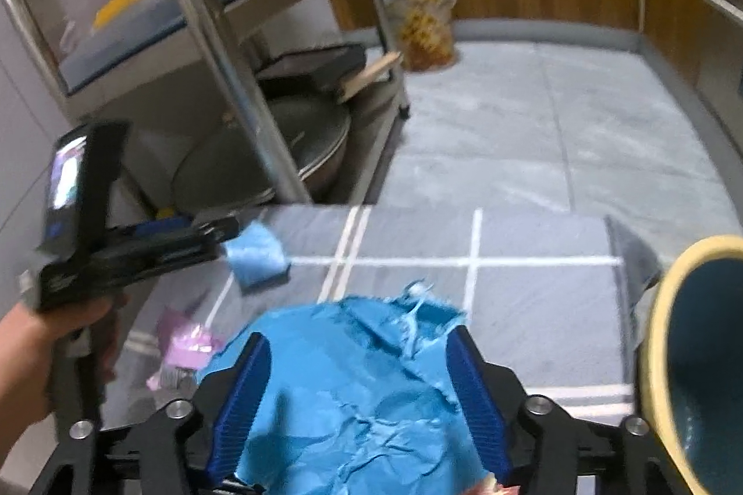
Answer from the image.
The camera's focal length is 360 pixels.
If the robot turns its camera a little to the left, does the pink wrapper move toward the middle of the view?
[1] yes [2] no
1

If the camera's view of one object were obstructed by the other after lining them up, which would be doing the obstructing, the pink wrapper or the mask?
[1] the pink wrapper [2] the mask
1

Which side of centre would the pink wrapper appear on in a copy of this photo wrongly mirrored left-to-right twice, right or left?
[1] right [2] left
2

